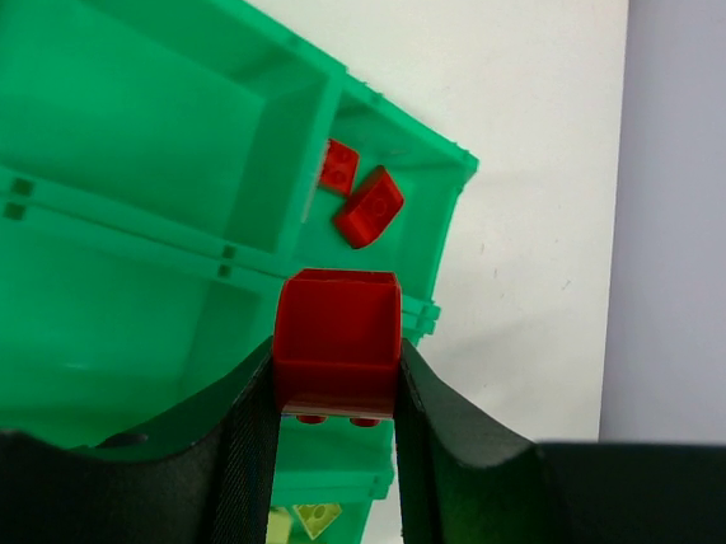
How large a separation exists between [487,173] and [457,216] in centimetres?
5.8

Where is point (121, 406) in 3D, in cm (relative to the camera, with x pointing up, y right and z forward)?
(-8.0, -14.4, 29.0)

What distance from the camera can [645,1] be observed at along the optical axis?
63.7 cm

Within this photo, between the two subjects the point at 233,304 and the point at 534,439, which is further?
the point at 534,439

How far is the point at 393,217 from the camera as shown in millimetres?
380

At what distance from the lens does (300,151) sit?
0.264m

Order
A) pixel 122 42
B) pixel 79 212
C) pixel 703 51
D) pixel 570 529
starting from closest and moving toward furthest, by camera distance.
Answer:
1. pixel 570 529
2. pixel 79 212
3. pixel 122 42
4. pixel 703 51

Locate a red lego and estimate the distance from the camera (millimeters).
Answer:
(336, 338), 123 millimeters

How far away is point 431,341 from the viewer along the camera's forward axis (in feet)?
1.539

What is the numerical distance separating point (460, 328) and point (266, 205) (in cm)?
27.9

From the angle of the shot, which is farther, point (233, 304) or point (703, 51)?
point (703, 51)

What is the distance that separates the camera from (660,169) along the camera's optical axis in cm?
65.5

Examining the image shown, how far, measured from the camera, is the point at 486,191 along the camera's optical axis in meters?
0.491

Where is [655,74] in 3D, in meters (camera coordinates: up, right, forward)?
(0.254, 0.376, 0.643)

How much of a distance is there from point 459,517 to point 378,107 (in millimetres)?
273

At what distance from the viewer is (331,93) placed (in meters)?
0.265

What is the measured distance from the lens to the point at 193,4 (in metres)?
0.232

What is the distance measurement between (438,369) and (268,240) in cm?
27.3
